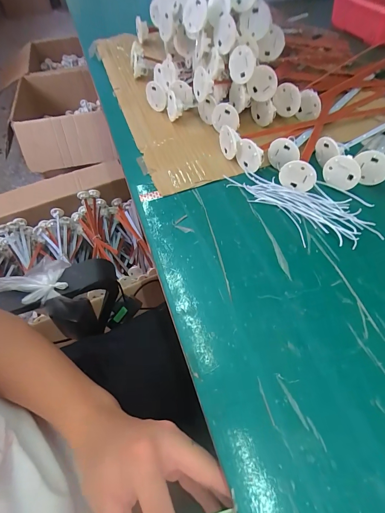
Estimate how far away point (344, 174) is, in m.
0.310
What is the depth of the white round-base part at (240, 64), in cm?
35.2
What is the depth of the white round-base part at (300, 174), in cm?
31.9
